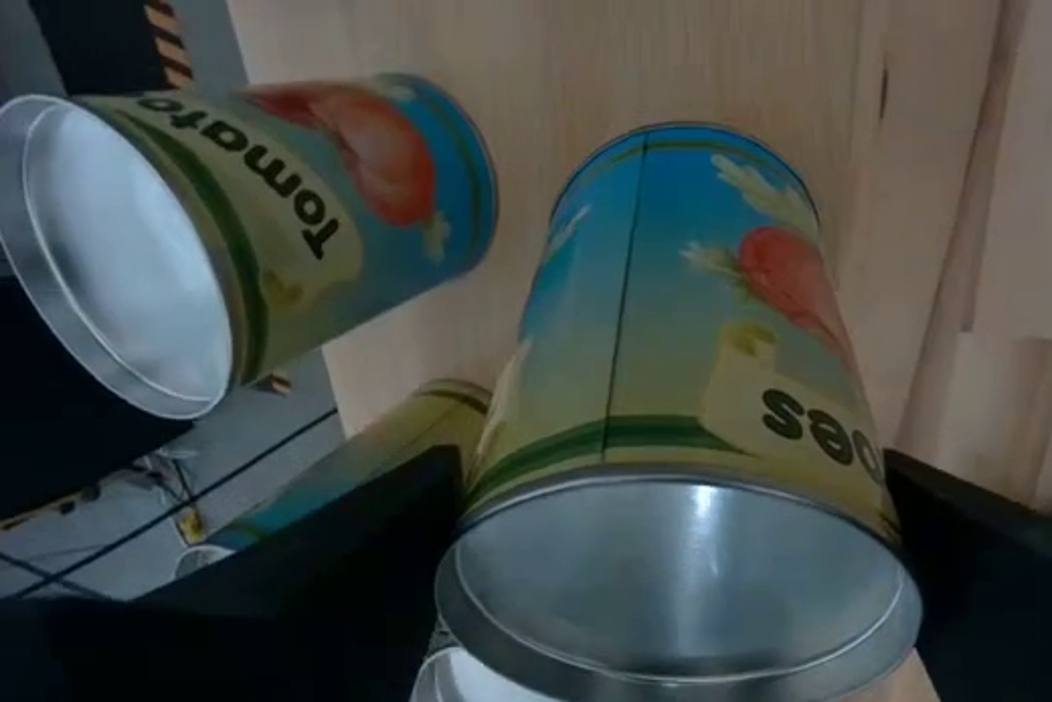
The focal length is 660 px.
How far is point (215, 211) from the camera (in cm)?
11.7
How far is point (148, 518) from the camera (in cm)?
229.1
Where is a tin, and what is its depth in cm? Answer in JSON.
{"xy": [440, 415], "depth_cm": 22.0}
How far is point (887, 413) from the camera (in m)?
0.34
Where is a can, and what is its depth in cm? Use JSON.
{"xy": [223, 223], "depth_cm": 11.8}
